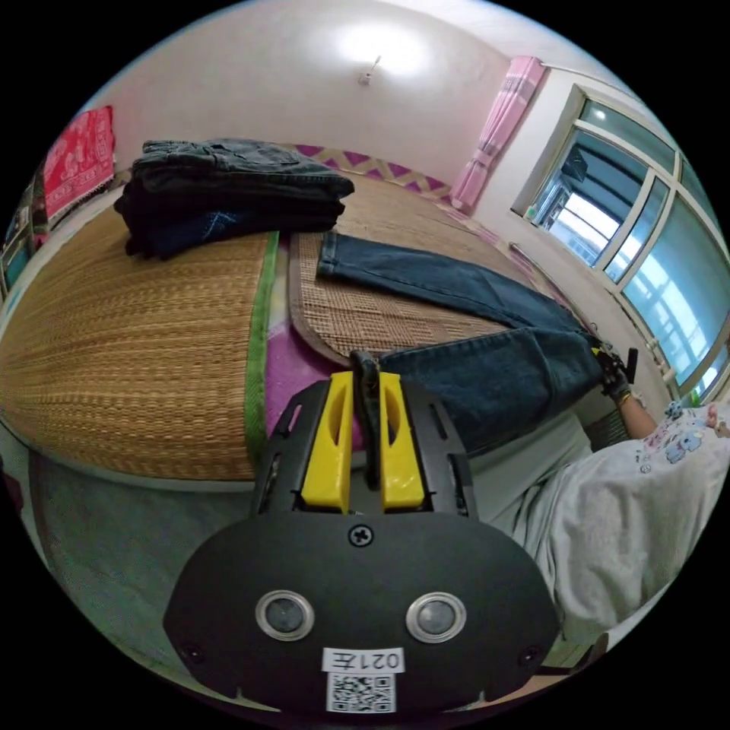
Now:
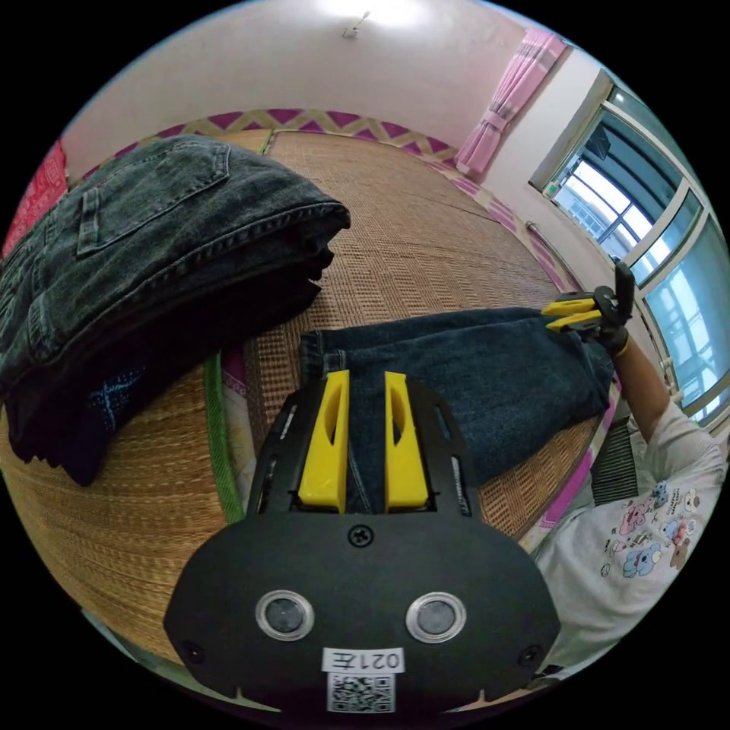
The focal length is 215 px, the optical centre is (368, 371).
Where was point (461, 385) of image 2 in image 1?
[417, 267]
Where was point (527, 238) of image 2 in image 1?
[509, 253]
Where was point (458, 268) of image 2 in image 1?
[427, 239]
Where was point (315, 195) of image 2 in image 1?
[338, 174]
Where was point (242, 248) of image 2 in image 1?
[306, 185]
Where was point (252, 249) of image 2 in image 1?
[309, 187]
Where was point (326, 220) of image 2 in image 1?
[342, 185]
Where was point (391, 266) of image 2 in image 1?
[379, 229]
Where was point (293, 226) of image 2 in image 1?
[327, 184]
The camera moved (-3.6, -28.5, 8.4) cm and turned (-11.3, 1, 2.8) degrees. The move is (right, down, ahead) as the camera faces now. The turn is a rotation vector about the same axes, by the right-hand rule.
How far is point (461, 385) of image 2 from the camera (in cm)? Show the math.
Match in image 1: (417, 267)
Lens distortion: too large to triangulate
Depth ≈ 24.4 cm
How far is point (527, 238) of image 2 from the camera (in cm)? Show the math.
Match in image 1: (509, 253)
Lens distortion: too large to triangulate
Depth ≈ 82.4 cm
